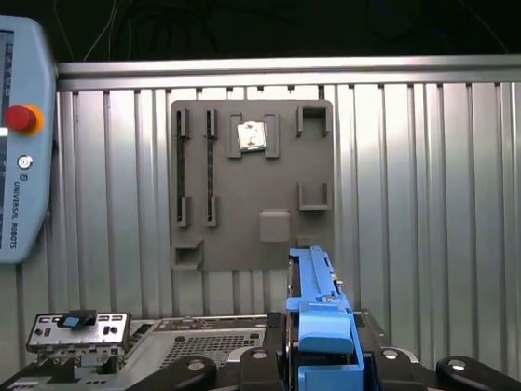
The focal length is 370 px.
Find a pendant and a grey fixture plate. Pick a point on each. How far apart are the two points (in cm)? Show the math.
Pendant: at (21, 136), depth ≈ 43.5 cm
Grey fixture plate: at (253, 186), depth ≈ 47.4 cm
Gap across the image ≈ 27.9 cm
Depth gap = 47.4 − 43.5 = 3.9 cm
Straight-line distance = √(gap across the image² + depth gap²) = √(27.9² + 3.9²) = 28.2 cm
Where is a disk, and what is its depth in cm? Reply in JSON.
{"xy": [315, 309], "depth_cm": 13.4}
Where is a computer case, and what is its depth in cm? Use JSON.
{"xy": [185, 341], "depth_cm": 40.1}
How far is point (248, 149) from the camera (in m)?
0.462
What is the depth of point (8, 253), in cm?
43.7
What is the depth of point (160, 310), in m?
0.479
